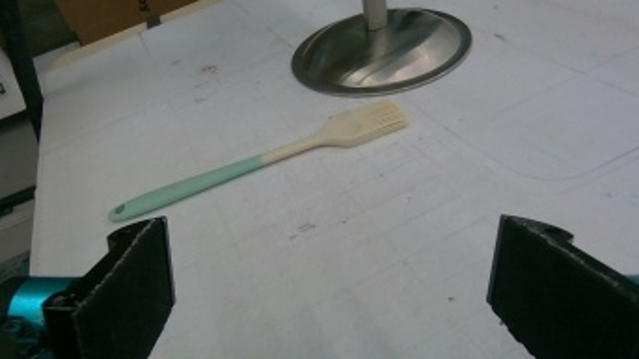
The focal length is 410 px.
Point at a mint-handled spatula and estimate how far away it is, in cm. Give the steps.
Location: (362, 125)
Opposite edges: (115, 207), (401, 111)
Size in pixels = √((401 − 115)² + (207 − 111)²) = 302 px
Actual size ≈ 19.9 cm
Distance = focal length × actual size / size in pixels = 410 × 19.9 / 302 = 27.0 cm
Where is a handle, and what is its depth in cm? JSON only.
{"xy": [185, 188], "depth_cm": 26.4}
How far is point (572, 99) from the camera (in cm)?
24.8
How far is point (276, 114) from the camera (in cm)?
30.8
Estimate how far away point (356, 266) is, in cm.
20.0
